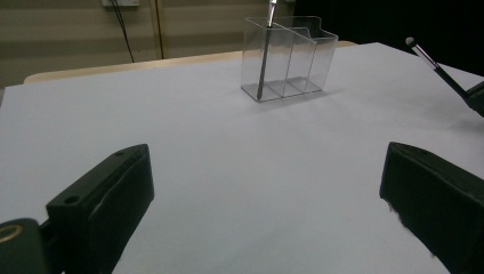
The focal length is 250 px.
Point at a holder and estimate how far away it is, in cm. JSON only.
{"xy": [301, 47], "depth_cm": 33.0}
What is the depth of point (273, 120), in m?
0.321
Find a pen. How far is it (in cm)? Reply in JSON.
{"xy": [263, 70], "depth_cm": 32.6}
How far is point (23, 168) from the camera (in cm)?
22.5
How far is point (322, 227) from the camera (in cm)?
19.8
